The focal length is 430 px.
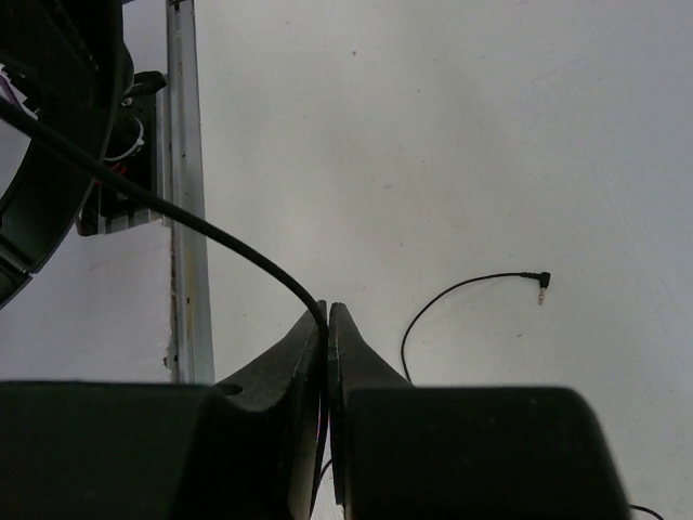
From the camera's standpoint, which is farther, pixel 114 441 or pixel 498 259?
pixel 498 259

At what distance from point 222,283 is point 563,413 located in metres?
0.426

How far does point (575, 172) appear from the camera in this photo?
39.5cm

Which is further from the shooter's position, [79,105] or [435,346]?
[435,346]

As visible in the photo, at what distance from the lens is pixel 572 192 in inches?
15.31

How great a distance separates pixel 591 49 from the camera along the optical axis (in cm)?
44.4

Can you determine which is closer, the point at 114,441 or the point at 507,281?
the point at 114,441

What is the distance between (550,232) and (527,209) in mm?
30

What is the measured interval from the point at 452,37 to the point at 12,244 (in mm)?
496

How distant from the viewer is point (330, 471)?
0.203 ft

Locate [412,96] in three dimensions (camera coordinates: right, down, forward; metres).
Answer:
(0.073, -0.189, 0.472)

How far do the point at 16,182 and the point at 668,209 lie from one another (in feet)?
1.476

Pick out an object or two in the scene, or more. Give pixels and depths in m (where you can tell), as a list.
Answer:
- plug (541, 280): 0.362 m
- cord (162, 206)

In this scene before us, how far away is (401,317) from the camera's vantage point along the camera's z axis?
0.380m

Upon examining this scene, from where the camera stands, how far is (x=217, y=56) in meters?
0.572

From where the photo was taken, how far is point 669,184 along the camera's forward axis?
37.2 cm

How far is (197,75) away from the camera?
57.1cm

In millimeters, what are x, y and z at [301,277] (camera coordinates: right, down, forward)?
(-44, 11, 417)
